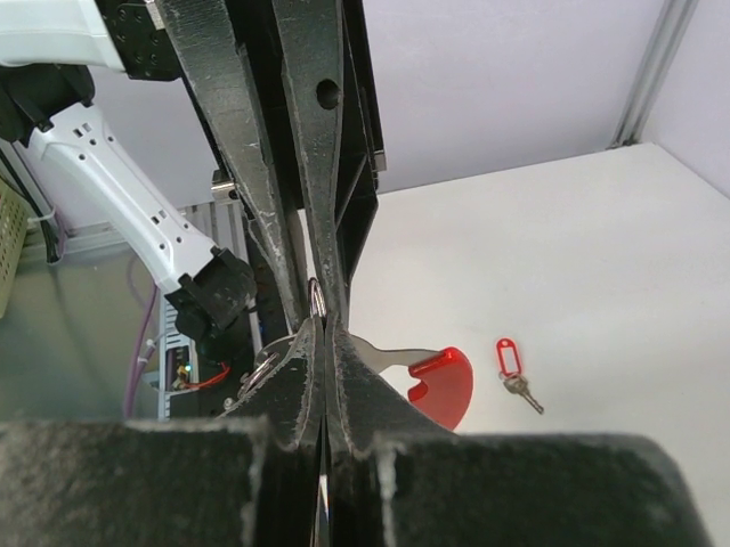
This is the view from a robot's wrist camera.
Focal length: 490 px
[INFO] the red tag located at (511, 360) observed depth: 58.9 centimeters
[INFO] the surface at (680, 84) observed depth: 82.8 centimeters
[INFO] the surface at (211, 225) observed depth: 77.9 centimeters
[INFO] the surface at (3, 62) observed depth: 37.3 centimeters
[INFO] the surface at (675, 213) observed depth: 77.0 centimeters
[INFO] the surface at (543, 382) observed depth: 57.5 centimeters
